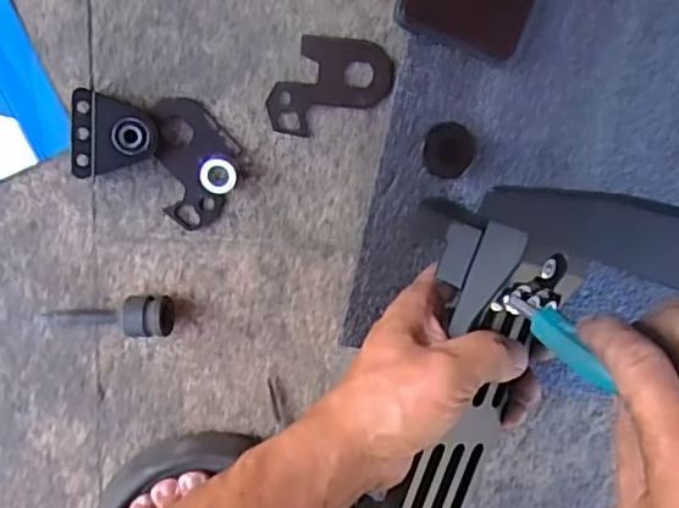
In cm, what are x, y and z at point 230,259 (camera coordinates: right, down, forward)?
(-6.6, 0.3, 42.5)

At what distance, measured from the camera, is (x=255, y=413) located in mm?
442

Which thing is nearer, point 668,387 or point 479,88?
point 668,387

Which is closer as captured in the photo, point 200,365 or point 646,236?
point 646,236

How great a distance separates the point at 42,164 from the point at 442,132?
231mm

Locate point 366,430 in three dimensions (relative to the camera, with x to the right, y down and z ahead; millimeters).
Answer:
(13, 81, 326)

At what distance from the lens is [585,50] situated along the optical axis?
417 millimetres

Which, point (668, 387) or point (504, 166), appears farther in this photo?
point (504, 166)

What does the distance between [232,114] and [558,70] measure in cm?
19.4

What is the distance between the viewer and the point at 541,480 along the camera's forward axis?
46.0cm

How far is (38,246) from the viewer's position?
0.418 m

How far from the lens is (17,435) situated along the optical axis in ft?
1.420

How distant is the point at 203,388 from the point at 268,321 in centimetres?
5.8

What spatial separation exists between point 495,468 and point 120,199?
0.946 feet

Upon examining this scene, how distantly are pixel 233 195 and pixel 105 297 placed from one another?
99 mm

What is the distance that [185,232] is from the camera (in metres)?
0.421

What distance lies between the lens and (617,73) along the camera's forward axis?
1.376 ft

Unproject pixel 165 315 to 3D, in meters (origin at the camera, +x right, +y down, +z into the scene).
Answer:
(-0.101, 0.036, 0.410)

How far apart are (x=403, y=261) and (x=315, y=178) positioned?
72 mm

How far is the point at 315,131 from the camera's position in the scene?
1.378 feet

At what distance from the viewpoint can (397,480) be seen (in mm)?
352
